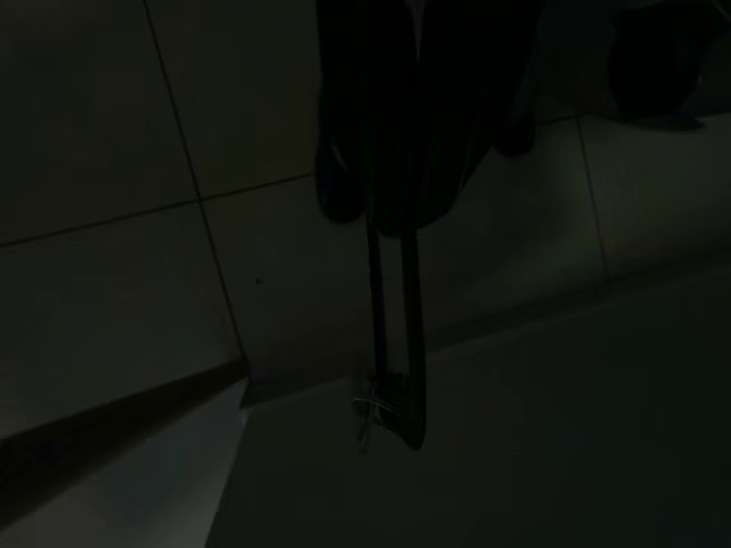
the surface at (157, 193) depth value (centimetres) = 62.6
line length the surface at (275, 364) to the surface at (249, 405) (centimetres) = 7.5
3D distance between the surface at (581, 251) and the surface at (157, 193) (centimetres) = 61.2
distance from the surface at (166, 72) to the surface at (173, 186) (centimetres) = 14.7
